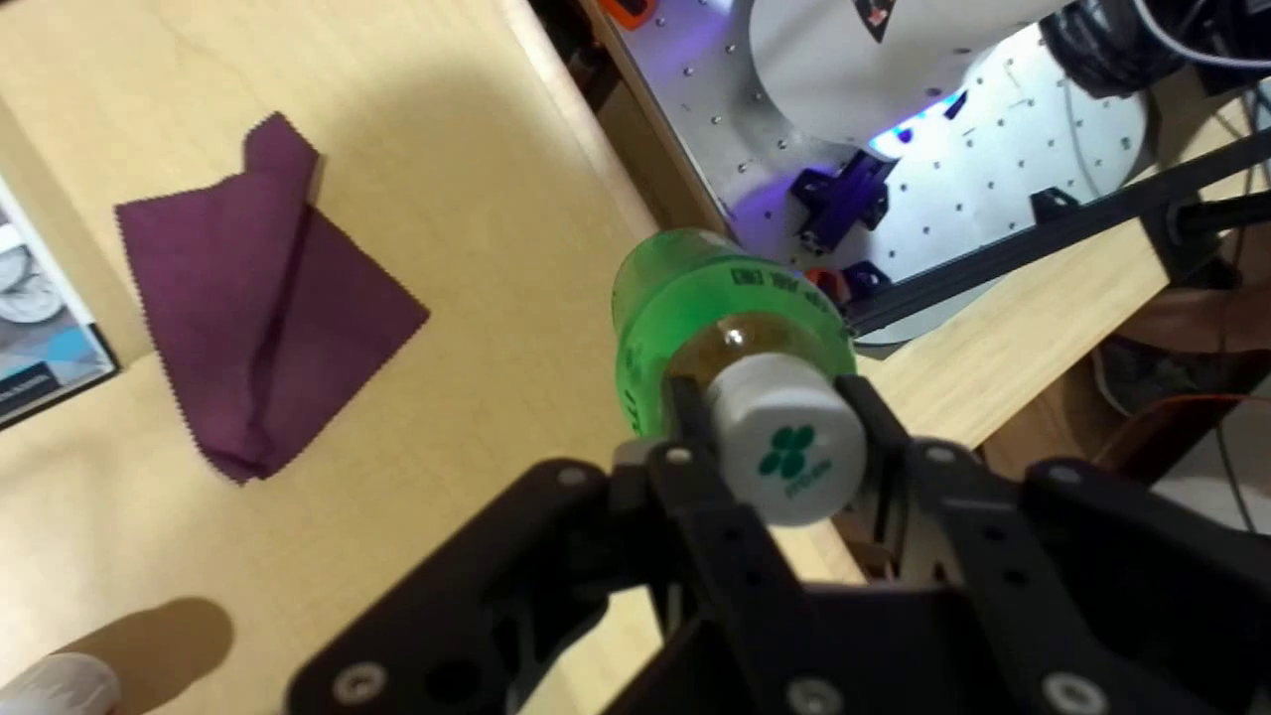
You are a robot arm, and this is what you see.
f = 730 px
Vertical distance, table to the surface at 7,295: 1.9 centimeters
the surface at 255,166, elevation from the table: 0.0 centimeters
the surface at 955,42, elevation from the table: 13.5 centimeters
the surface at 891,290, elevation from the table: 1.7 centimeters
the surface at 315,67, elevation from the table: 0.0 centimeters
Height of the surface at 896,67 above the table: 9.6 centimeters
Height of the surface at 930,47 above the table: 12.2 centimeters
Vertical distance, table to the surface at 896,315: 1.7 centimeters
